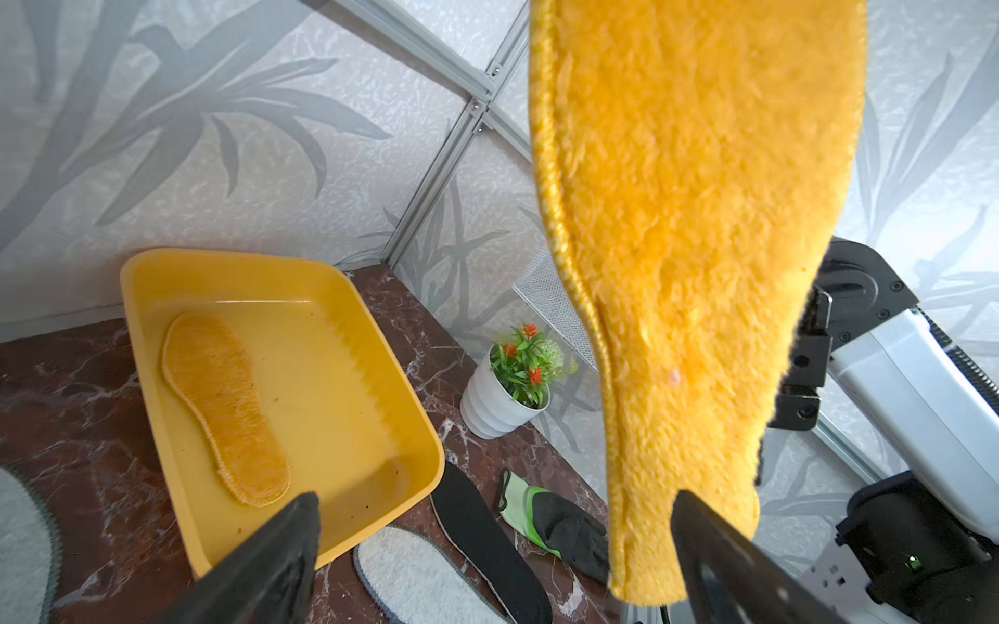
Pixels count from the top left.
> Would the gripper be described as being to the right of the black insole seen at (466, 521)? (yes/no)
Yes.
> camera frame: the location of the fuzzy yellow-orange foot-shaped insole seen at (206, 360) relative to the black insole seen at (466, 521), as left/right, up/down, forward/back distances?
Left by 28.5 cm; up by 21.1 cm; back by 7.5 cm.
